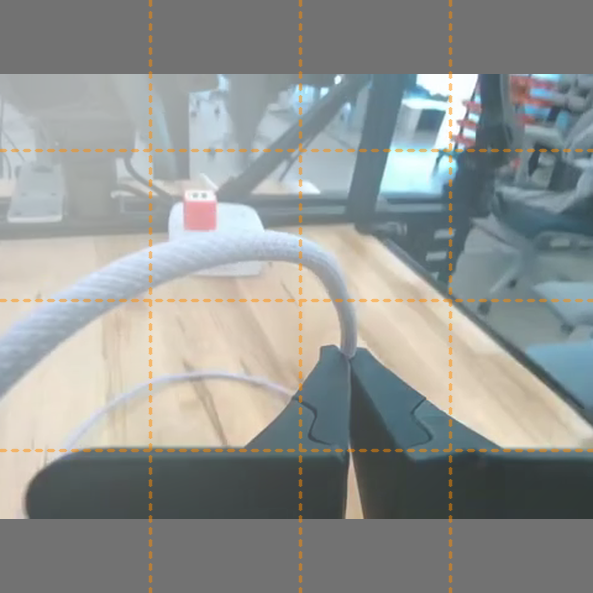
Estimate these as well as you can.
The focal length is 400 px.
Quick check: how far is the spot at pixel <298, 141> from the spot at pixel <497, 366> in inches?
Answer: 13.3
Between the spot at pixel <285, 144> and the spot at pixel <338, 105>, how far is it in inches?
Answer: 3.2
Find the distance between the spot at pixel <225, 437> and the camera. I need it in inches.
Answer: 10.9
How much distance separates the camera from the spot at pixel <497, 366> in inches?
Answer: 14.9
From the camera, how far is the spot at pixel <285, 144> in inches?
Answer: 19.1
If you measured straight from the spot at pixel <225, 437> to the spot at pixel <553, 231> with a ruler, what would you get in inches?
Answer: 68.7
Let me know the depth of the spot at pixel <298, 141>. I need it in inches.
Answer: 19.1
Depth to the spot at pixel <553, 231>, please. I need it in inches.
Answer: 62.5
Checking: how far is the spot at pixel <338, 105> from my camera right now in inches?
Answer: 19.0
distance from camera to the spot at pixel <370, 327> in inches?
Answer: 15.8
